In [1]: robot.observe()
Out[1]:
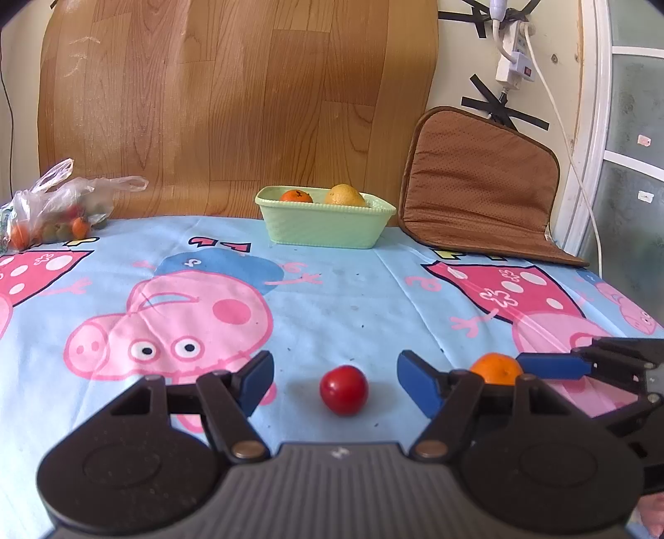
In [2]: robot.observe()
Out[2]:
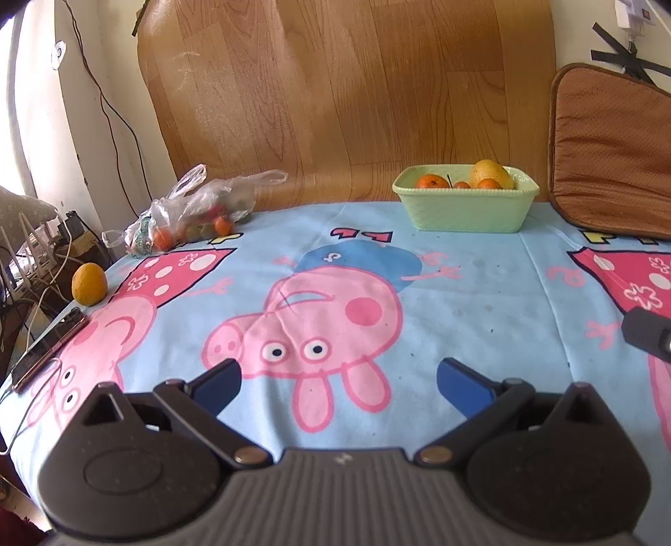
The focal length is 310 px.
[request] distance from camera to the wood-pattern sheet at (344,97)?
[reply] about 16.7 inches
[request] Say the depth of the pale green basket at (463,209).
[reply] about 12.3 inches
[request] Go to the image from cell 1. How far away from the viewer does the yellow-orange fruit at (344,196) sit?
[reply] about 17.2 inches
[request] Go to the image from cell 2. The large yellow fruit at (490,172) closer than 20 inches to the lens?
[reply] yes
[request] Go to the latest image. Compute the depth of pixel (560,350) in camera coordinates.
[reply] about 6.6 inches
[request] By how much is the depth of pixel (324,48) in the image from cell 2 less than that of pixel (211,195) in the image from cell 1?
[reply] 3.8 inches
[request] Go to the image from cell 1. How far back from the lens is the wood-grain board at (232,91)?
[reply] about 15.5 inches
